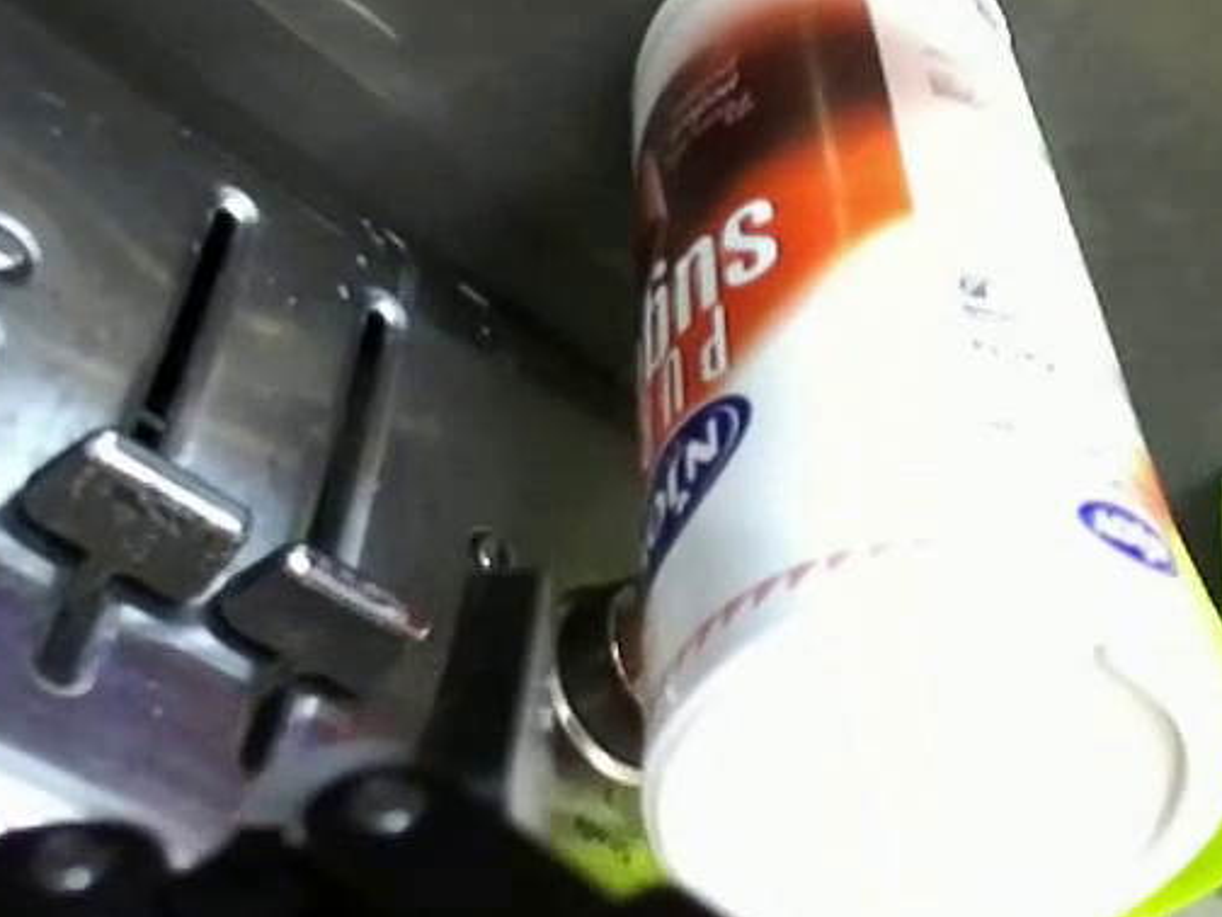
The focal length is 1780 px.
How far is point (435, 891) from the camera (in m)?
0.106
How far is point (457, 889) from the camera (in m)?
0.106
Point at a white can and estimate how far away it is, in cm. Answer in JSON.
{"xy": [949, 699], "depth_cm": 21.7}
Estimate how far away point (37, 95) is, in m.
0.297
